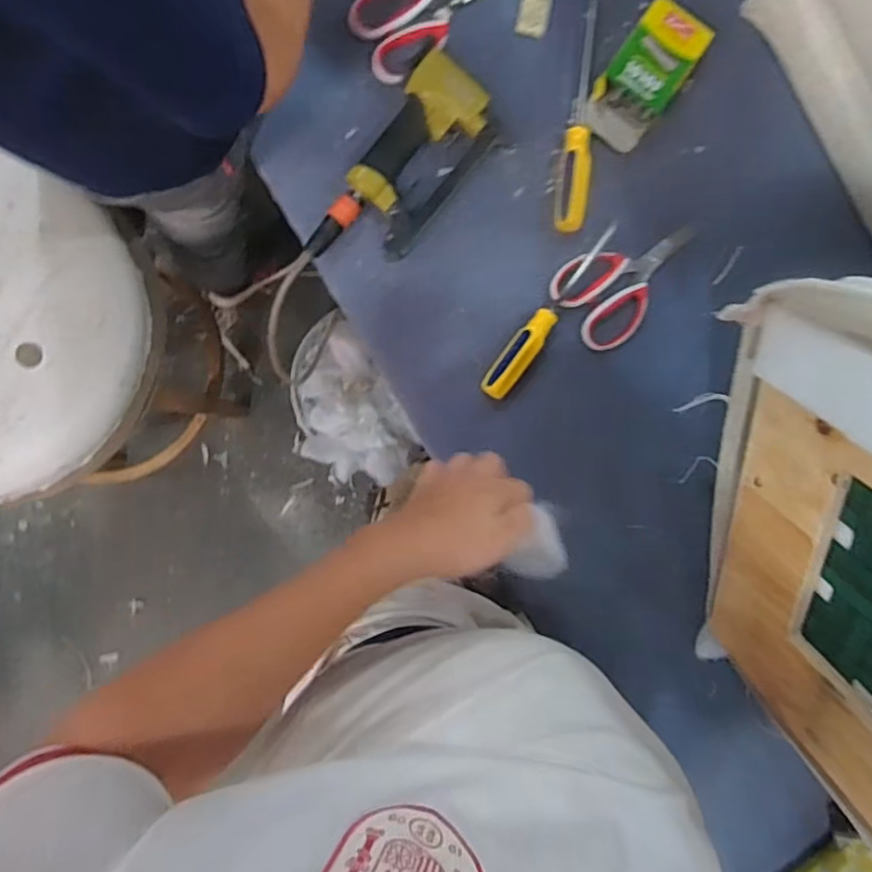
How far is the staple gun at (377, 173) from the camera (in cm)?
71.0
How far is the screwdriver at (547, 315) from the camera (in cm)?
72.5
